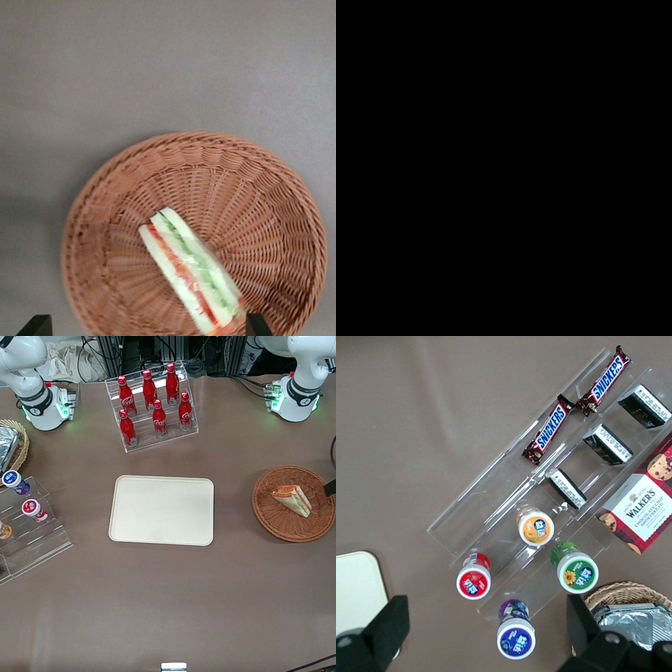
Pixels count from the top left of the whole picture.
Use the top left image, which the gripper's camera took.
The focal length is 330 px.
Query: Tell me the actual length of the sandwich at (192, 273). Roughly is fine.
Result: Roughly 15 centimetres at its longest.
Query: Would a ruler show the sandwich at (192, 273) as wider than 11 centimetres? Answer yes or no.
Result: No
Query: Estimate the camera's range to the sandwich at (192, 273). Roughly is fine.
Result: 34 centimetres from the camera.
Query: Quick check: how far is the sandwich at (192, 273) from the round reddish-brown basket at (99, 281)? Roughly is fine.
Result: That's roughly 13 centimetres.
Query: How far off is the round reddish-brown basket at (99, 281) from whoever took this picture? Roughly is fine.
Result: About 40 centimetres from the camera.
